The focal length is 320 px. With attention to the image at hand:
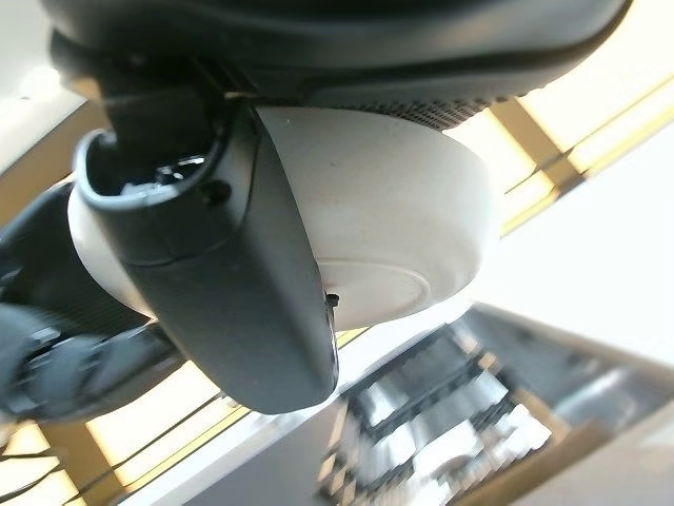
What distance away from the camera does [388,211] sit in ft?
0.275

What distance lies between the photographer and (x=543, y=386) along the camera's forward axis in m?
0.216

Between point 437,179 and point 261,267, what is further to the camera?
point 437,179

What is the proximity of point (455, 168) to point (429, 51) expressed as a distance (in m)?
0.042

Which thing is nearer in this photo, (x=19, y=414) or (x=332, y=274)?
(x=332, y=274)

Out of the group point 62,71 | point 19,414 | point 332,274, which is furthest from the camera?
point 19,414

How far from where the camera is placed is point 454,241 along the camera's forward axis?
94mm

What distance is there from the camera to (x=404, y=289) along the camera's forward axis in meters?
0.107

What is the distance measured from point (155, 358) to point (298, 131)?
120 mm

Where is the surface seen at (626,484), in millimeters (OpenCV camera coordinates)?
(133, 102, 141)

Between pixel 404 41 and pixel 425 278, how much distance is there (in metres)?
0.074

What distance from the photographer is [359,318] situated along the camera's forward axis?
11.9 centimetres

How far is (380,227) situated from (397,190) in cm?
1.1

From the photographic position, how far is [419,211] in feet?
0.281

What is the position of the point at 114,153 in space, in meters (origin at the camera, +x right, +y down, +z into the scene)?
(-0.034, -0.017, 0.050)

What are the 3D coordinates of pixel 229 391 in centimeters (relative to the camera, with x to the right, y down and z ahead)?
(-2.5, 3.1, 7.6)

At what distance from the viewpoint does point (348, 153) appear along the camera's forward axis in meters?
0.074

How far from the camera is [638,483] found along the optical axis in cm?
13.8

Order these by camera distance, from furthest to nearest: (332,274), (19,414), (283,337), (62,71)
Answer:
(19,414) → (332,274) → (283,337) → (62,71)

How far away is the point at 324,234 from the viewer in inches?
3.32

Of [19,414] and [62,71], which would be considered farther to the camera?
[19,414]

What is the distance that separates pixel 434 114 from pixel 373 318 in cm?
7.6

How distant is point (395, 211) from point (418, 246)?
16 millimetres
